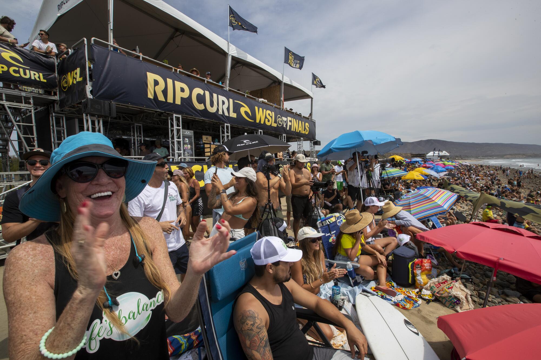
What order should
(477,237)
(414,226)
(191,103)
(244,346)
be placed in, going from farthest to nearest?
(191,103) → (414,226) → (477,237) → (244,346)

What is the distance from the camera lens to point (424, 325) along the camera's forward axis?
9.51ft

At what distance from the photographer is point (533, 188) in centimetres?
2711

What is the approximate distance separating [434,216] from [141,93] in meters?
8.87

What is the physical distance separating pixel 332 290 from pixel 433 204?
3.84 m

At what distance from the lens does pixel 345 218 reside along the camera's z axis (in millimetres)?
3977

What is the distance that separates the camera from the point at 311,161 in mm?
17656

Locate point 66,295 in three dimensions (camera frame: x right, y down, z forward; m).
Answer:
(-0.80, 0.45, 0.91)

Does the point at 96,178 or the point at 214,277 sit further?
the point at 214,277

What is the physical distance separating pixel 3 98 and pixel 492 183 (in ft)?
117

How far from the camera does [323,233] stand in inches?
163

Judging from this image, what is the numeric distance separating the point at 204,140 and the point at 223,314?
10128 mm

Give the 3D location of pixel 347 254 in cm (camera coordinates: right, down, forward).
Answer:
(121, 117, 365)

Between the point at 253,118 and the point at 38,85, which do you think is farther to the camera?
the point at 253,118

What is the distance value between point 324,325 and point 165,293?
2146mm

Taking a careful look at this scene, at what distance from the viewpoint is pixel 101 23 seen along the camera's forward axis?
9266 millimetres

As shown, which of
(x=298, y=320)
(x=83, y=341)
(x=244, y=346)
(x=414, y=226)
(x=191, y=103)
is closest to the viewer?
(x=83, y=341)

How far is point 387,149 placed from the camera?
363 inches

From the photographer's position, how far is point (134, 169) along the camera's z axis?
130cm

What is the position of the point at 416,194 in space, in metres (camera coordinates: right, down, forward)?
(3.51, 0.35, 5.62)

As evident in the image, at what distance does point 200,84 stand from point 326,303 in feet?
30.4

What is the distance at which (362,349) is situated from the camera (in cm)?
199

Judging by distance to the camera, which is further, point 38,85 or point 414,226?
point 38,85
